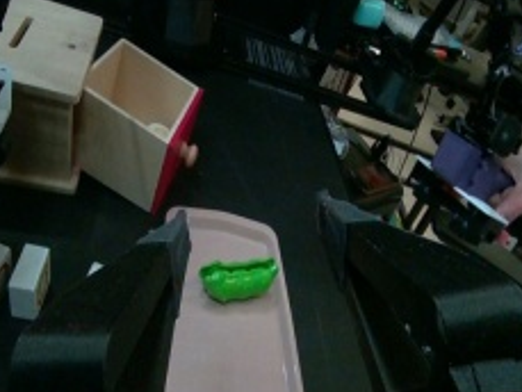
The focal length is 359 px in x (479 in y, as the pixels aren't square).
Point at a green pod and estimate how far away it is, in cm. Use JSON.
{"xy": [240, 279], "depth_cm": 39.1}
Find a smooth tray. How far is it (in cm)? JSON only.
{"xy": [231, 361], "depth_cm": 36.3}
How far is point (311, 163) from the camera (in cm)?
62.5
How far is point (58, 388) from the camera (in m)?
0.068
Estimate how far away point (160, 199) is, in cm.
44.8
